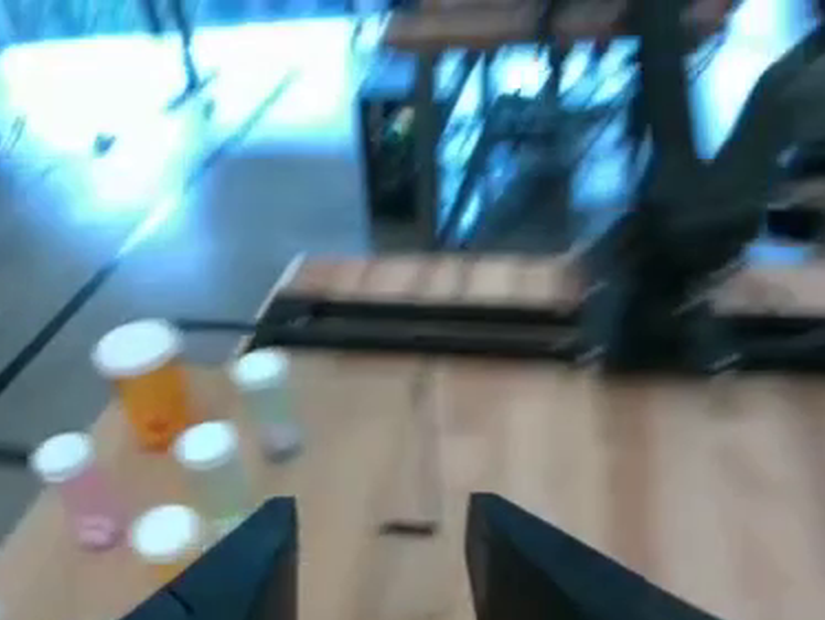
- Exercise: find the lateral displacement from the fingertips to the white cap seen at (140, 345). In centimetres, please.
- Left: 10.7 centimetres.
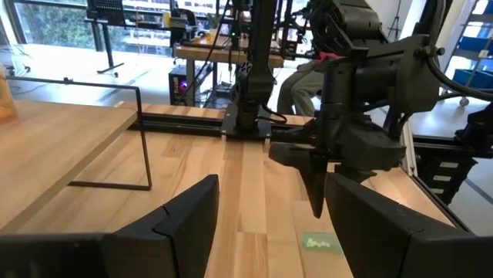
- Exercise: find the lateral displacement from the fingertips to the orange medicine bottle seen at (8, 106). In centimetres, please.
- Left: 30.4 centimetres.
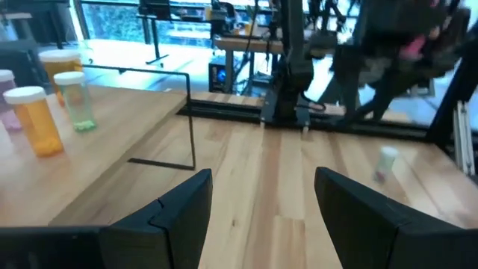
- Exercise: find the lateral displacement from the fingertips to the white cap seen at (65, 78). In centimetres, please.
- Left: 19.0 centimetres.
